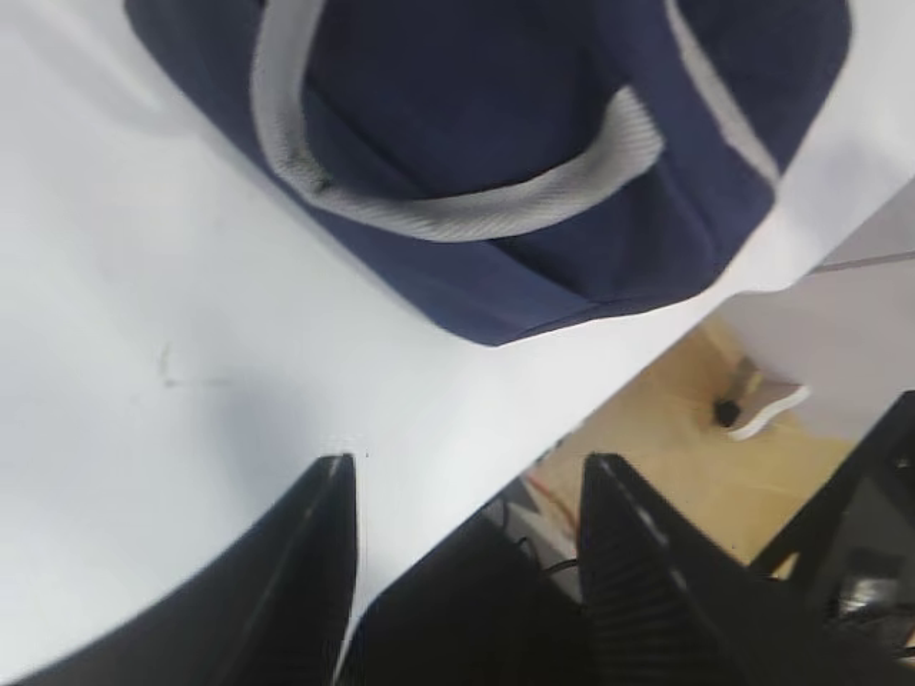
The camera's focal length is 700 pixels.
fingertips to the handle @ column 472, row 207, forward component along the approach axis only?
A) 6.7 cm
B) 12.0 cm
B
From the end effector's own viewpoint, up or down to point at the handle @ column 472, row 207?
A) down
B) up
B
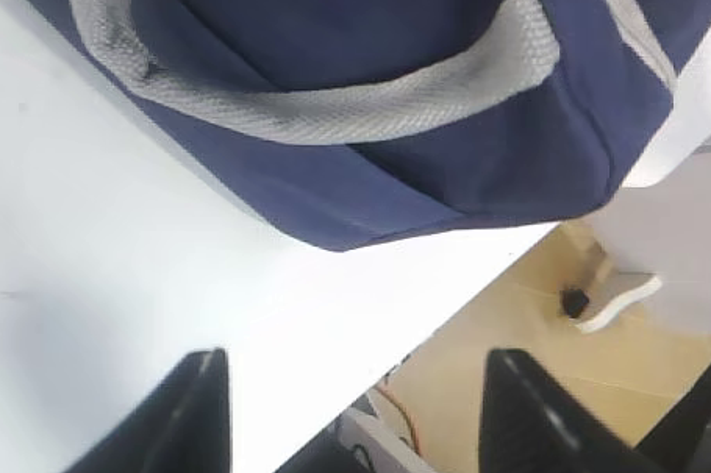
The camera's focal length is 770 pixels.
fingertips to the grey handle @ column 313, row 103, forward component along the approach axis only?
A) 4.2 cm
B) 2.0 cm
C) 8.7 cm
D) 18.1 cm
C
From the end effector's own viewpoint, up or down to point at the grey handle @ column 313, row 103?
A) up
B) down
A
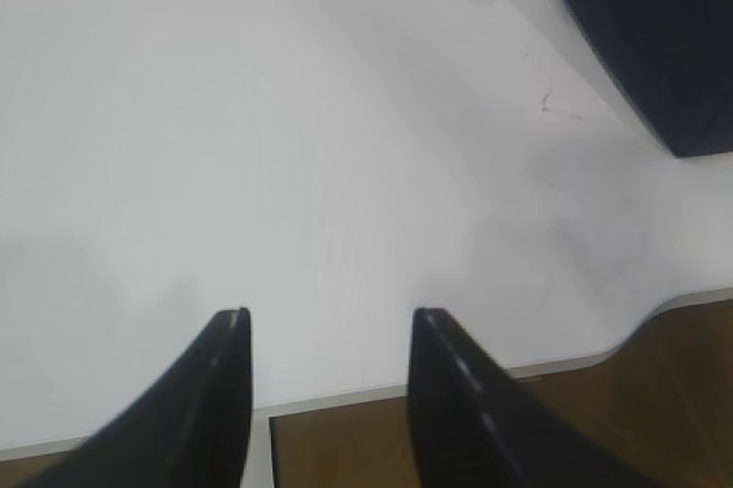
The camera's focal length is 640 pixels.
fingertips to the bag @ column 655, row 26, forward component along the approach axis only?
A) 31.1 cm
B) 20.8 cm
A
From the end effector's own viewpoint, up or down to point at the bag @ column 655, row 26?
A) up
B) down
A
